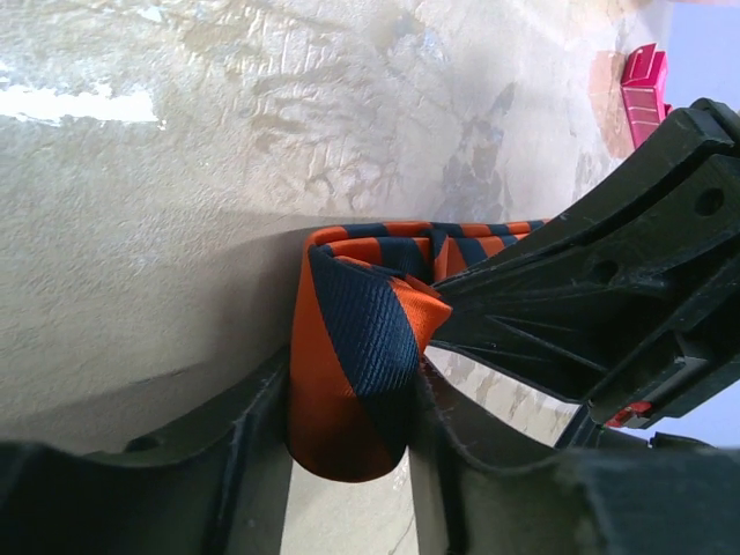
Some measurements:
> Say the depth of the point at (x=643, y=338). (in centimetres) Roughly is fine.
15cm
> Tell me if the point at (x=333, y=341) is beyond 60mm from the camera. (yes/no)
yes
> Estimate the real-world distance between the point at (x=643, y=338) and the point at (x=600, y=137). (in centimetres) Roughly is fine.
34cm
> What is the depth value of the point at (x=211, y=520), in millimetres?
65mm
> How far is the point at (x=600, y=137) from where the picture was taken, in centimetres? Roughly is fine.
42cm
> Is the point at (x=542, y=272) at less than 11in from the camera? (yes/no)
yes
